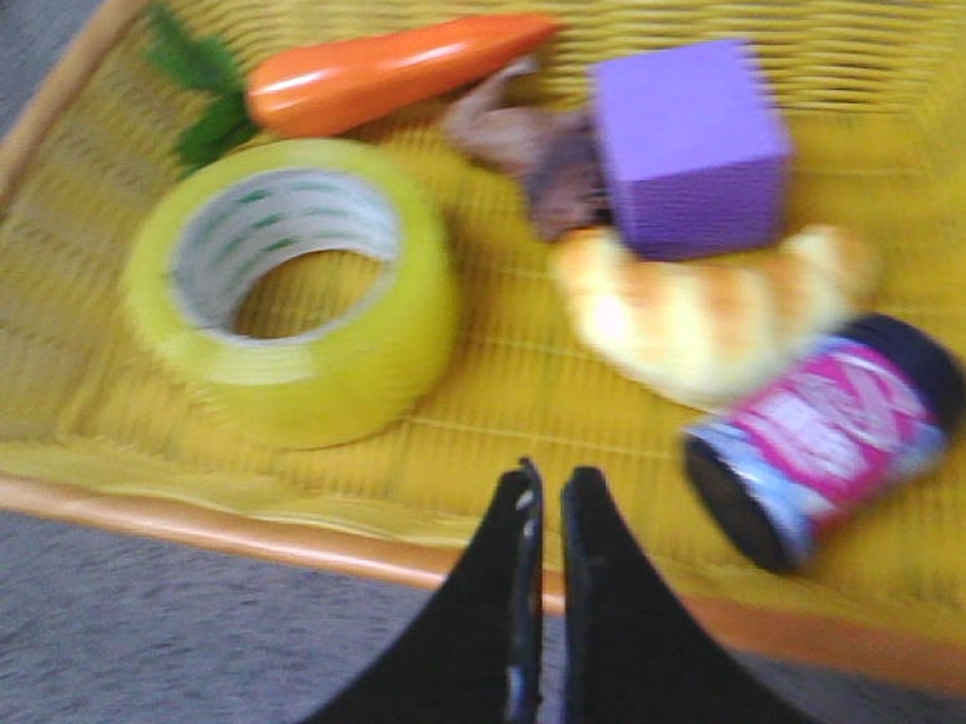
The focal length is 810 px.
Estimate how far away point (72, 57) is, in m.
0.35
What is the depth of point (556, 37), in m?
0.38
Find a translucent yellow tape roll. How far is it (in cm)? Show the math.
Pixel: (276, 202)
Endpoints: (189, 177), (418, 394)
Size in pixels = sqrt((418 - 189)^2 + (394 - 177)^2) = 315 px
True size: about 12.2 cm
Depth = focal length * true size / size in pixels = 810 * 12.2 / 315 = 31.4 cm
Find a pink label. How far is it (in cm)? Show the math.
Pixel: (840, 424)
Endpoints: (780, 473), (906, 382)
Size in pixels = sqrt((906 - 780)^2 + (473 - 382)^2) = 155 px
True size: about 4.8 cm
Depth = focal length * true size / size in pixels = 810 * 4.8 / 155 = 25.1 cm
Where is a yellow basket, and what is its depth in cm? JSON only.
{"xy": [913, 60], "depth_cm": 35.6}
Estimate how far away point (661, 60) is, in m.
0.32
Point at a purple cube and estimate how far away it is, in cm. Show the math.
Pixel: (694, 140)
Endpoints: (677, 47), (714, 252)
Size in pixels = sqrt((714 - 677)^2 + (252 - 47)^2) = 208 px
True size: about 8.2 cm
Depth = focal length * true size / size in pixels = 810 * 8.2 / 208 = 31.9 cm
